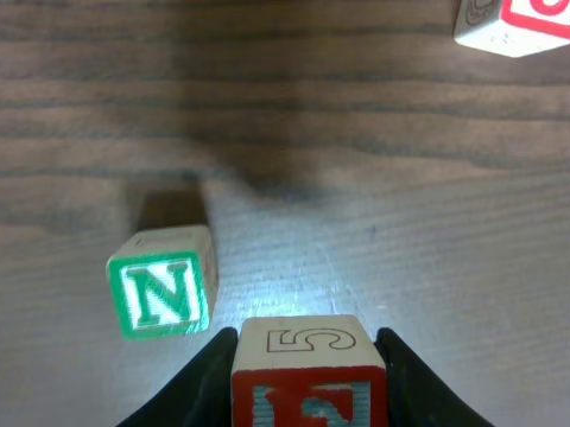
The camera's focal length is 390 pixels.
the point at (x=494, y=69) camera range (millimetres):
150
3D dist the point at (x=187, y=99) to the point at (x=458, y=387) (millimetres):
179
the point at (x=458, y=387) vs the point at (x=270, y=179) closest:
point at (x=270, y=179)
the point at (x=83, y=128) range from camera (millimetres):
144
